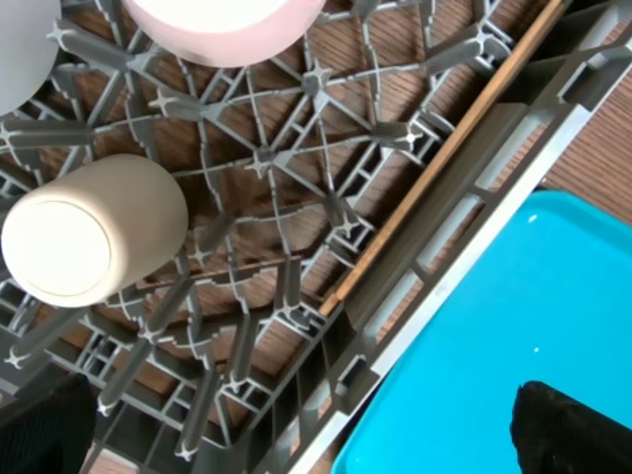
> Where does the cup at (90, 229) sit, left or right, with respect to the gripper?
Left
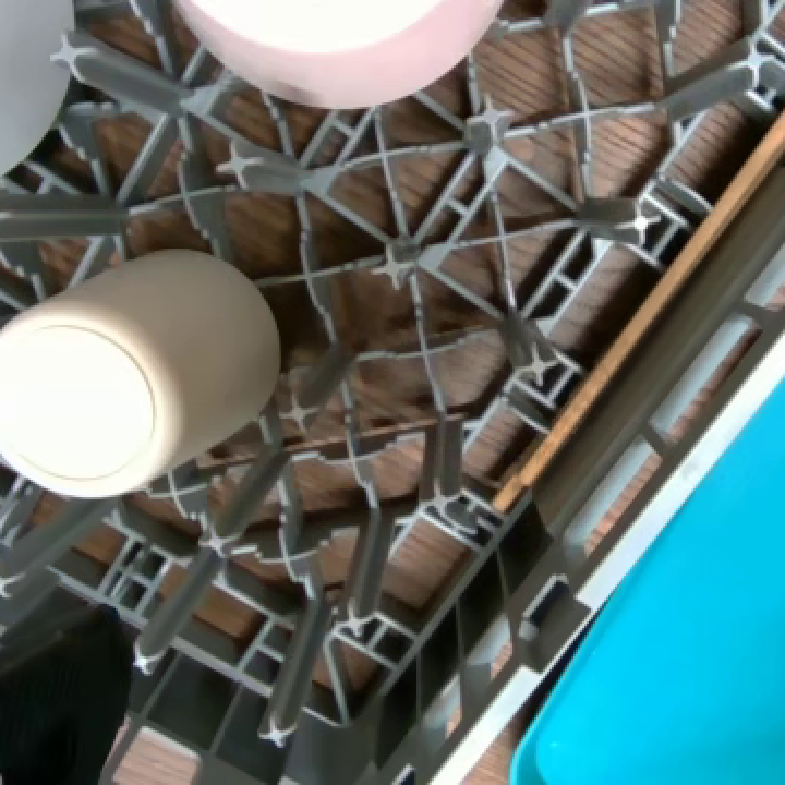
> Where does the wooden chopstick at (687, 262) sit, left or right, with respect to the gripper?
Right
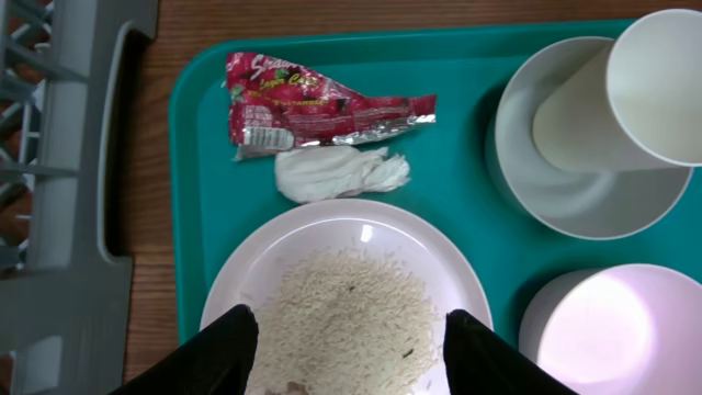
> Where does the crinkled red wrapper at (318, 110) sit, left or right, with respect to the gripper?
Left
